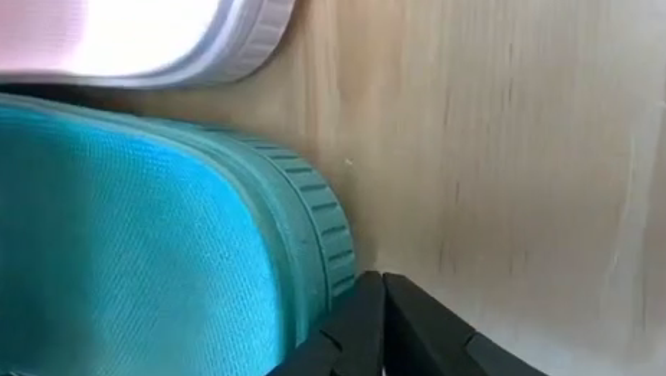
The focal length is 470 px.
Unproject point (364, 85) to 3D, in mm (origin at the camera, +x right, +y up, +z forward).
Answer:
(8, 26, 123)

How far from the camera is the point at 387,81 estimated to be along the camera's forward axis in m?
0.119

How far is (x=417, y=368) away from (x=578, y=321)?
53 millimetres

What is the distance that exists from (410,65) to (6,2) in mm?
114

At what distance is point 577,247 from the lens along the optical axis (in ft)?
0.336

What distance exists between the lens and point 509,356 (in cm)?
6.5

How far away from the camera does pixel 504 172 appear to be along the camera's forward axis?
4.26 inches

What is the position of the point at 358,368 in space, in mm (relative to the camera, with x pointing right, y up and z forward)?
(4, -24, 61)

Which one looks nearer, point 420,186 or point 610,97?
point 610,97

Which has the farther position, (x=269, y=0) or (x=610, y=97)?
(x=269, y=0)

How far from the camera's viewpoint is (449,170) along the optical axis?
0.375 ft

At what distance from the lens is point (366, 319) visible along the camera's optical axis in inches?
3.05

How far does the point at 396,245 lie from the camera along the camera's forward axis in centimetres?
12.4

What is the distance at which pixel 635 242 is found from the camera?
3.81 inches

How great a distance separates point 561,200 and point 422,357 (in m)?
0.055

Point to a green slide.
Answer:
[112, 268]

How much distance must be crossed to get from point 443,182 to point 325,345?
6.1 cm
